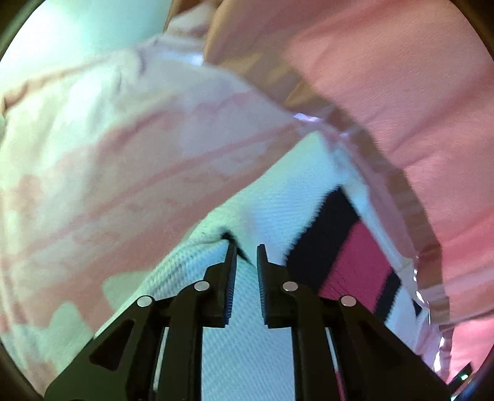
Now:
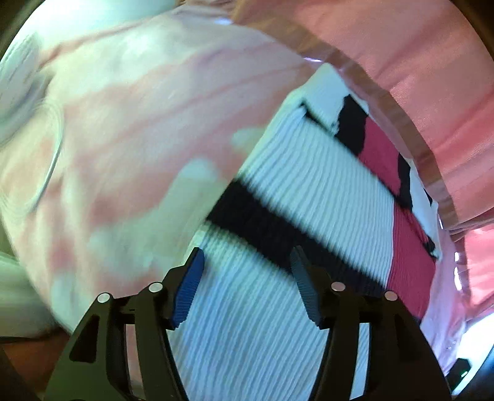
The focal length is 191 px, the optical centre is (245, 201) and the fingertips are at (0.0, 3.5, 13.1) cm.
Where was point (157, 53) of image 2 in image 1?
[83, 121]
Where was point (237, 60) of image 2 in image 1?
[175, 133]
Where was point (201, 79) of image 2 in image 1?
[100, 177]
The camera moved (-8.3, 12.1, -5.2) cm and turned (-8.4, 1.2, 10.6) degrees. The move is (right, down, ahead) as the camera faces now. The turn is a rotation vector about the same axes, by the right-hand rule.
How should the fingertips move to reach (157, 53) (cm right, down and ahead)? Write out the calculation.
In image 1: (83, 121)
Lens distortion: too large to triangulate
Depth ~ 16.7 cm
Right of the camera ~ -11.0 cm
Down from the camera ~ -18.6 cm
From the fingertips = (right, down, depth) - fingertips = (-11.0, -18.6, 16.7) - (0.0, 3.5, 13.1) = (-11.0, -22.1, 3.6) cm
Would closing now pinch that exact spot? no
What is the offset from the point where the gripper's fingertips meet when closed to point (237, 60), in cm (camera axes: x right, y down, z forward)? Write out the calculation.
In image 1: (175, 133)
Lens distortion: too large to triangulate
Depth ~ 22.3 cm
Right of the camera ~ -1.1 cm
Down from the camera ~ -20.5 cm
From the fingertips = (right, down, depth) - fingertips = (-1.1, -20.5, 22.3) - (0.0, 3.5, 13.1) = (-1.1, -24.0, 9.2) cm
Would closing now pinch that exact spot? no
